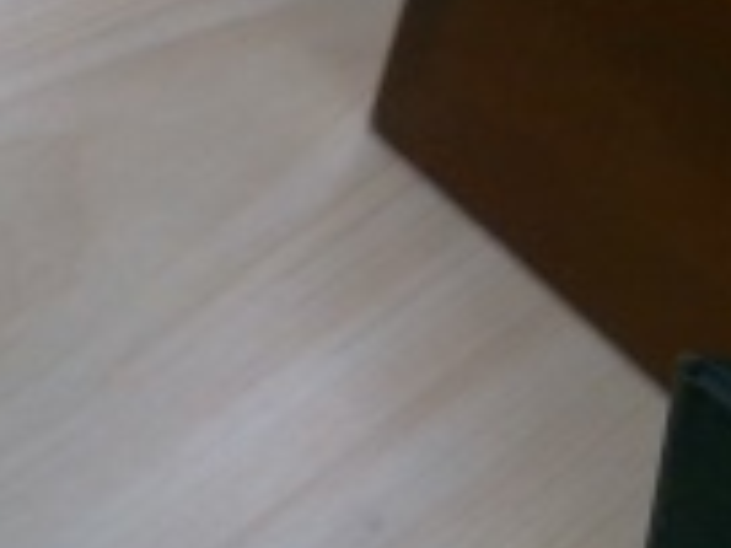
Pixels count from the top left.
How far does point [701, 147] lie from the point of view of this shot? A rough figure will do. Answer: 146 millimetres
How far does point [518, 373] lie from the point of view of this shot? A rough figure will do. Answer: 160 millimetres
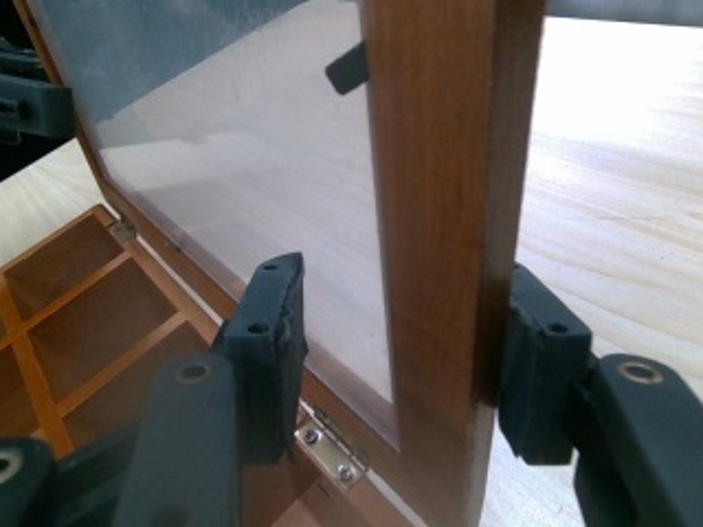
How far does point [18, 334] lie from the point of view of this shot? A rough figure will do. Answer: 208 millimetres
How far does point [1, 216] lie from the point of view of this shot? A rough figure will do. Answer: 421 millimetres
